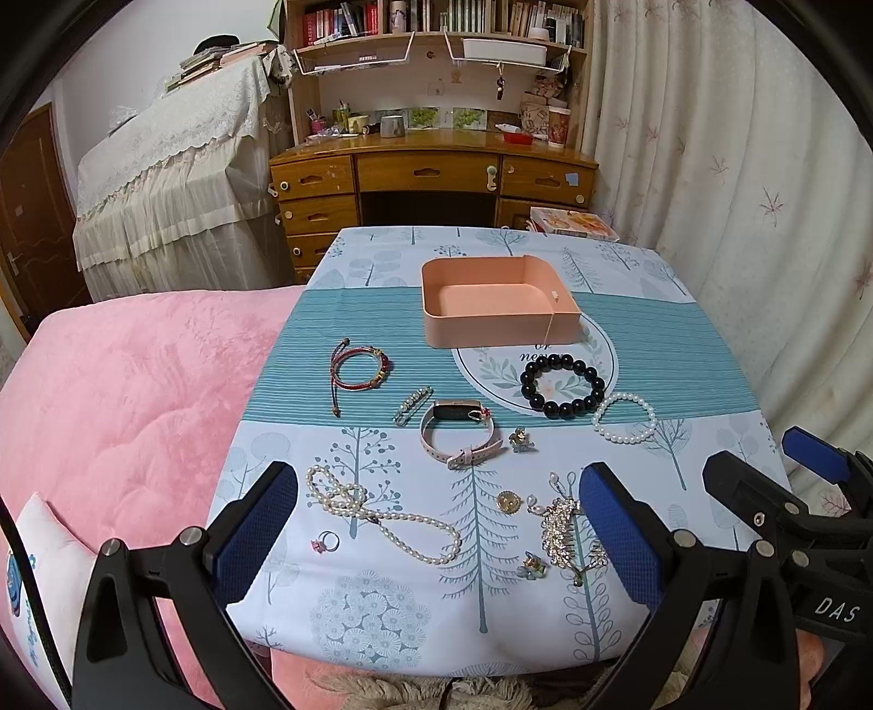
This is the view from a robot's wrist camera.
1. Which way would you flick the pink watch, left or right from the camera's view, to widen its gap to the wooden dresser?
right
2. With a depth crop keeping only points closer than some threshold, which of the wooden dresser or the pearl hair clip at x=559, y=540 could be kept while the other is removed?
the pearl hair clip
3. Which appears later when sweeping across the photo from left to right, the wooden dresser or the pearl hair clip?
the pearl hair clip
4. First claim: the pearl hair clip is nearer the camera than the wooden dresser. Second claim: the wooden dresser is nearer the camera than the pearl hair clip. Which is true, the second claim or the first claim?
the first claim
